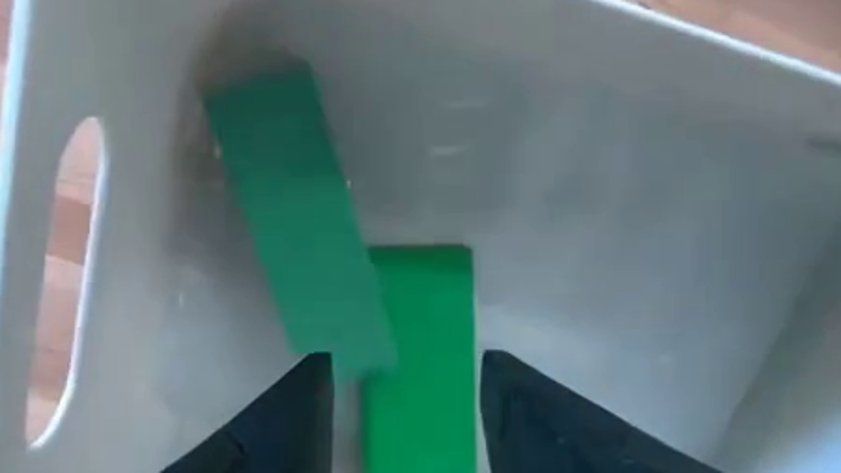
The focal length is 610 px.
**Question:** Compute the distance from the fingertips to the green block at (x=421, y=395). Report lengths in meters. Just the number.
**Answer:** 0.055

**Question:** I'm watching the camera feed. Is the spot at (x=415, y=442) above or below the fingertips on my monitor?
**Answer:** below

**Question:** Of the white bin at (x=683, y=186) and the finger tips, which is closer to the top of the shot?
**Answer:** the white bin at (x=683, y=186)

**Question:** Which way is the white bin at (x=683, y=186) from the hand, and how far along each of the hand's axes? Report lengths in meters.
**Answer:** 0.079 to the right / 0.020 up / 0.067 forward

